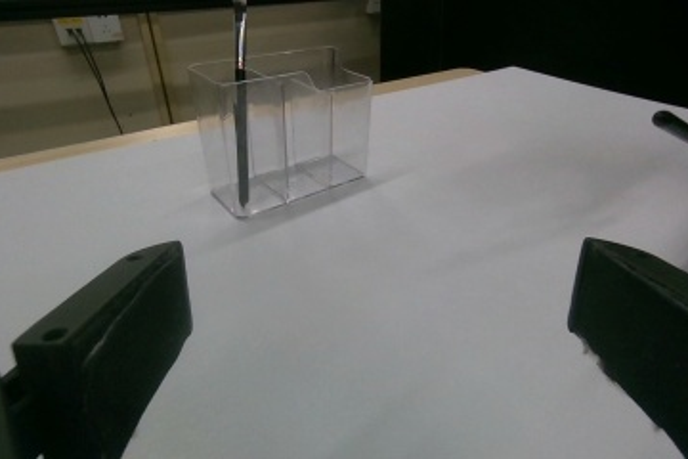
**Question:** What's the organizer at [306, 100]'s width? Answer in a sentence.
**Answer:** Measured across, the organizer at [306, 100] comes to 13.3 centimetres.

